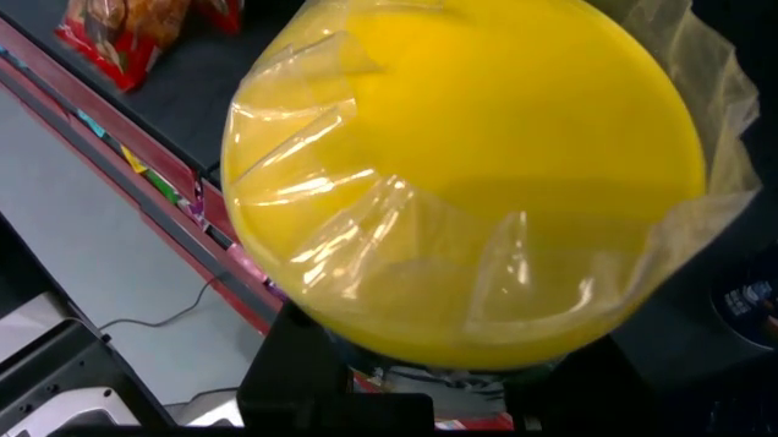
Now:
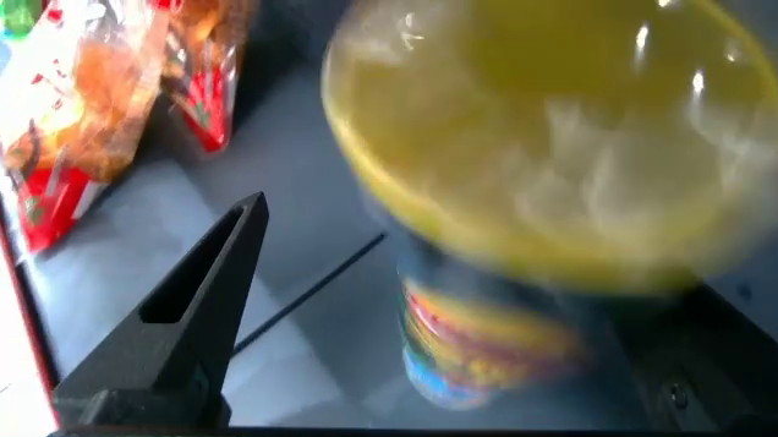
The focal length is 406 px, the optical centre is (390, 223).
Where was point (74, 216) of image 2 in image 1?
[146, 69]
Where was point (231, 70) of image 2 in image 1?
out of view
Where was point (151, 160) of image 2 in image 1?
[187, 39]
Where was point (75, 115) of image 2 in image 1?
out of view
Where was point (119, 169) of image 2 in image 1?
[169, 42]
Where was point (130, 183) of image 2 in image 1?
[177, 51]
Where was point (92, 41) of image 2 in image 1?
out of view
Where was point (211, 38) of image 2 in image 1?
out of view
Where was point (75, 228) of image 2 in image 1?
[148, 77]
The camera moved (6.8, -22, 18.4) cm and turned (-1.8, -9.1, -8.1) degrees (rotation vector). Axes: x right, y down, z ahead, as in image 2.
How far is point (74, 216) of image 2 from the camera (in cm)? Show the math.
Match in image 1: (146, 69)
Lens distortion: small
Without the rotation = (146, 69) rotated by (1.8, 9.1, 8.1) degrees = (247, 39)
Shift in y = 39 − 216 = -177 px
Pixels from centre = 39 − 223 = -184 px
Depth = (focal length × move down − pixels from centre × move ahead) ÷ shift = (406 × (-22) − (-184) × 18.4) ÷ (-177) = (-8932 − (-3385.6)) ÷ (-177) = -5546.4 ÷ (-177) = 31.3 cm
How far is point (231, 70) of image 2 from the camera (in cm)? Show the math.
Match in image 1: out of view, so can't triangulate
Estimated depth ≈ 31.7 cm
